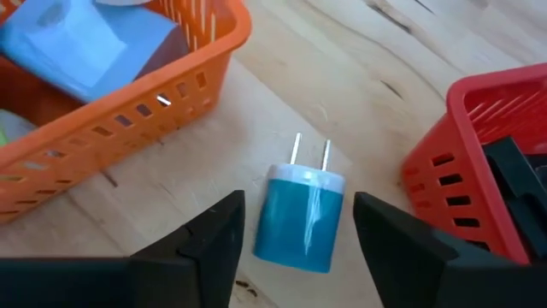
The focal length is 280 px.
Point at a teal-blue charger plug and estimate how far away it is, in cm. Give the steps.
Location: (301, 222)
Edges: (266, 195), (341, 210)
Span in the image = sqrt((341 - 266)^2 + (210 - 195)^2) = 76 px
Physical span ≈ 3.1 cm
Depth = focal length * physical span / span in the image = 280 * 3.1 / 76 = 11.4 cm
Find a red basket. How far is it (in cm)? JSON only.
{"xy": [479, 154], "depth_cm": 7.8}
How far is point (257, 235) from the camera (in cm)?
11.5
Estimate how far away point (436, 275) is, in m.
0.060
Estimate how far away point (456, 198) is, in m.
0.093
